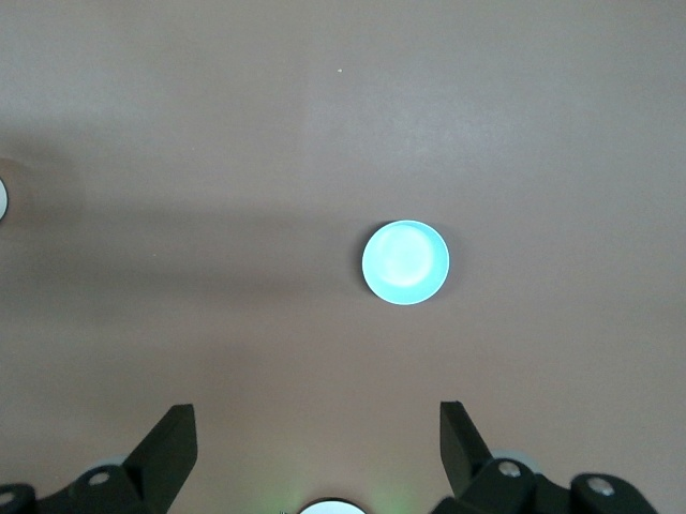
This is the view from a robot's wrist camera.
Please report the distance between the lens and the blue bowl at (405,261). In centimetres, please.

60

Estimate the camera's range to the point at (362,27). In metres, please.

0.54

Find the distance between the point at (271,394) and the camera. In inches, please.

26

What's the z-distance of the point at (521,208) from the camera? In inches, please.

23

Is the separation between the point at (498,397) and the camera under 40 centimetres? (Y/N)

N.

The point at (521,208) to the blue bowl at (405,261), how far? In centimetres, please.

18

